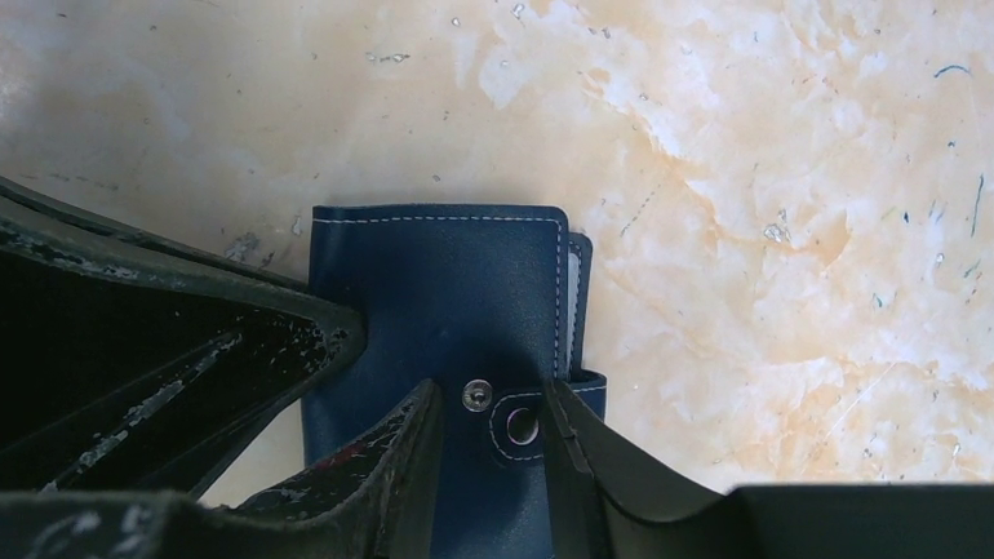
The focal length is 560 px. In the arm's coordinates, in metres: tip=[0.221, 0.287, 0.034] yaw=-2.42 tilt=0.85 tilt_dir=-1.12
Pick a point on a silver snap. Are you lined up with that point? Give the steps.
Silver snap: pixel (475, 391)
Spot straight below the gripper: (489, 385)
Gap right in the image ≈ -0.003 m
Gap up in the image ≈ -0.002 m
Image right, in the arm's axes = (cos(yaw), sin(yaw)) = (cos(-2.42), sin(-2.42)) = (-0.751, -0.661)
Image up, in the arm's axes = (-sin(yaw), cos(yaw)) = (0.661, -0.751)
Move = gap right × image right + gap up × image up = -0.003 × (-0.751, -0.661) + (-0.002) × (0.661, -0.751) = (0.001, 0.003) m
Goal = tip + move = (0.221, 0.287) + (0.001, 0.003) = (0.222, 0.290) m
Distance to move = √(0.001² + 0.003²) = 0.003 m
Lined up (within 0.02 m)? 0.003 < 0.02, so yes
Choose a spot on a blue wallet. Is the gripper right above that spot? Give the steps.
Blue wallet: pixel (461, 276)
Spot straight below the gripper: (489, 385)
Gap right in the image ≈ -0.008 m
Gap up in the image ≈ 0.029 m
Image right, in the arm's axes = (cos(yaw), sin(yaw)) = (cos(-2.42), sin(-2.42)) = (-0.751, -0.661)
Image up, in the arm's axes = (-sin(yaw), cos(yaw)) = (0.661, -0.751)
Move = gap right × image right + gap up × image up = -0.008 × (-0.751, -0.661) + 0.029 × (0.661, -0.751) = (0.025, -0.016) m
Goal = tip + move = (0.221, 0.287) + (0.025, -0.016) = (0.246, 0.271) m
Distance to move = √(0.025² + (-0.016)²) = 0.030 m
Lined up (within 0.02 m)? 0.030 ≥ 0.02, so no
